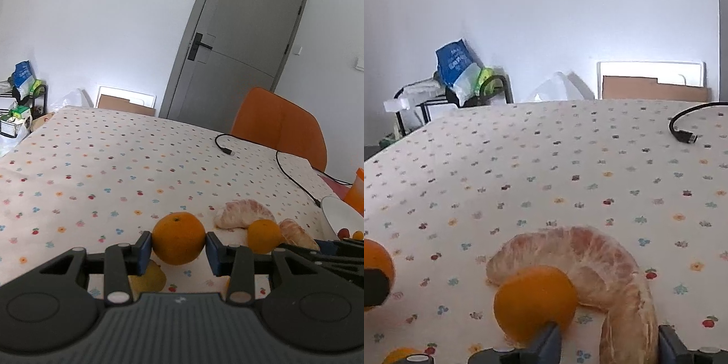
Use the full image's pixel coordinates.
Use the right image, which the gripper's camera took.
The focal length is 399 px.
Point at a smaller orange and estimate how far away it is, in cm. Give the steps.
Location: (535, 303)
Edges: (496, 321), (575, 287)
Size in the image = √((575 − 496)² + (321 − 287)²) = 86 px
True size ≈ 3.9 cm
Distance from the camera = focal length × true size ÷ size in the image = 399 × 3.9 ÷ 86 = 18.1 cm
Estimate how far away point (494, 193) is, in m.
0.304
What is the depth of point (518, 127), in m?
0.428
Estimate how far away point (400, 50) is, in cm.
183.1
